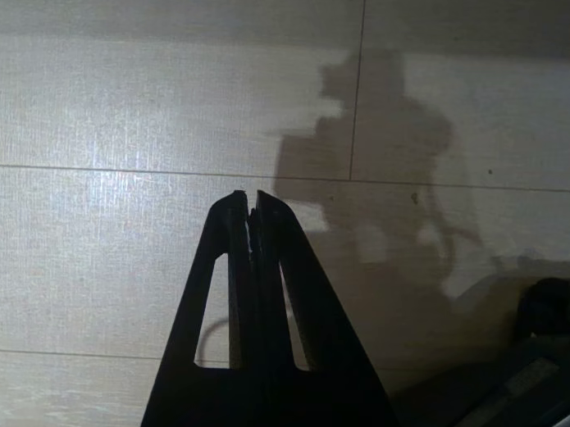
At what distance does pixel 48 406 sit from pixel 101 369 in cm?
7.4

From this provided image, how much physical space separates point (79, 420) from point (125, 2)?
0.432m

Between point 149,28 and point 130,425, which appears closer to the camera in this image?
point 149,28

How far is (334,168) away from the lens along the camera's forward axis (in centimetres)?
54.1

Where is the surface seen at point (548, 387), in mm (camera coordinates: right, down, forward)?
(160, 107, 351)

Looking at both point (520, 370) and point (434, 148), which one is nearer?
point (520, 370)

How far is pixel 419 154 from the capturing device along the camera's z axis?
0.550 meters

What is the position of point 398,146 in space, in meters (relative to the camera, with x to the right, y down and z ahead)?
(0.108, -0.065, 0.546)

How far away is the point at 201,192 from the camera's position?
20.73 inches

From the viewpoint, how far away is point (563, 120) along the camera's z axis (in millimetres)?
562

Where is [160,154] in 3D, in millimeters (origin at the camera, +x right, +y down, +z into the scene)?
(-123, -58, 516)

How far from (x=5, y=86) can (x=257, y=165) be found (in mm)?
258

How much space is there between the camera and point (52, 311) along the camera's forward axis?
0.524 metres

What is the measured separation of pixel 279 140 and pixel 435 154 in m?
0.154

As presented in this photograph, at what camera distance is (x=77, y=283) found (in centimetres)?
52.3

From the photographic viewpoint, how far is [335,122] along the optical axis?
53.5cm

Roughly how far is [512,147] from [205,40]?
0.315 m

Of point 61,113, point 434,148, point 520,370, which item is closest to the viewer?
point 520,370

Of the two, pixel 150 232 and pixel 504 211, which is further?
pixel 504 211

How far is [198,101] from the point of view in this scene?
51.4 centimetres

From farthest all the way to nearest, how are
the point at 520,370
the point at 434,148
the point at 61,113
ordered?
the point at 434,148
the point at 61,113
the point at 520,370

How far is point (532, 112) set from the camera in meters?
0.557

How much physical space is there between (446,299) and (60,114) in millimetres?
431
